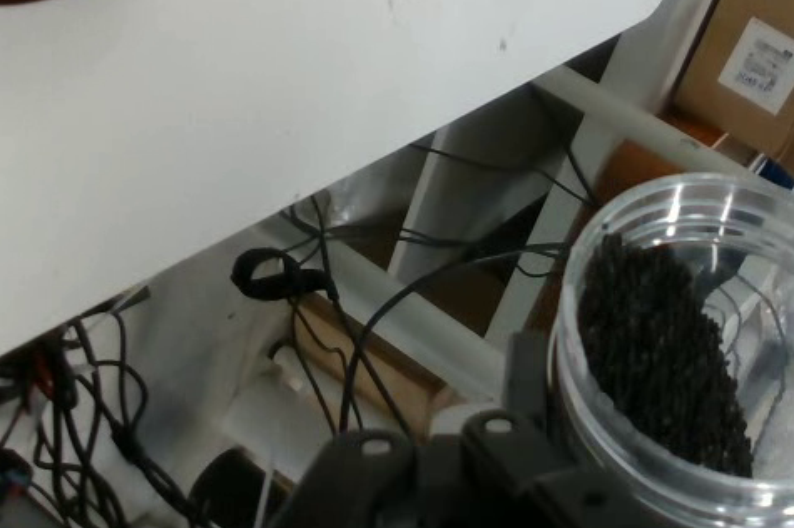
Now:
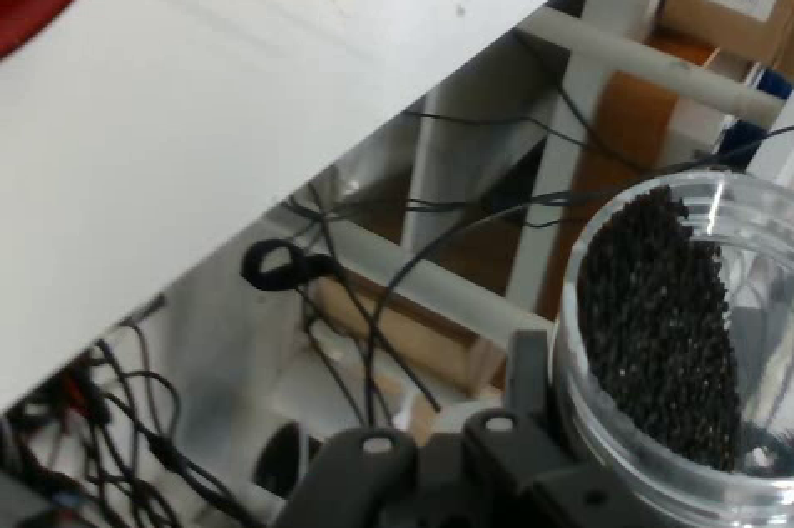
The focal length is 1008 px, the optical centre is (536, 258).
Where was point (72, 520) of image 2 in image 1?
[22, 498]
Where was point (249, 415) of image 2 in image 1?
[198, 432]
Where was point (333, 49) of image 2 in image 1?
[381, 58]
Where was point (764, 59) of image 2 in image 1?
[770, 150]
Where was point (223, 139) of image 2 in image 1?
[261, 126]
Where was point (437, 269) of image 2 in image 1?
[424, 304]
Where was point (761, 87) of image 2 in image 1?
[763, 175]
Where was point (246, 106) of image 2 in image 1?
[290, 97]
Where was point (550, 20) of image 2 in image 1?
[568, 81]
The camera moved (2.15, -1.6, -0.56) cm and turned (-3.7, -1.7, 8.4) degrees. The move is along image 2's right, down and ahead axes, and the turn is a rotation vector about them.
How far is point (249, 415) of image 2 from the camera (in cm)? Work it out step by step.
Same point in image 1: (198, 432)
Lens distortion: small
Corrected for the turn = (198, 432) rotated by (3.7, 1.7, -8.4) degrees = (258, 409)
Shift in x = 258 - 249 = 9 px, too small to triangulate
Depth: about 192.7 cm
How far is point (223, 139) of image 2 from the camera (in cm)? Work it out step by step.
Same point in image 1: (261, 126)
Lens distortion: small
Corrected for the turn = (261, 126) rotated by (3.7, 1.7, -8.4) degrees = (269, 100)
Shift in x = 269 - 223 = 46 px
Pixels from centre = 269 - 536 = -267 px
Depth = (focal length * move right - pixels from centre * move ahead) / shift = (1008 * 2.15 - (-267) * (-0.56)) / 46 = (2167.2 - 149.52) / 46 = 2017.68 / 46 = 43.9 cm
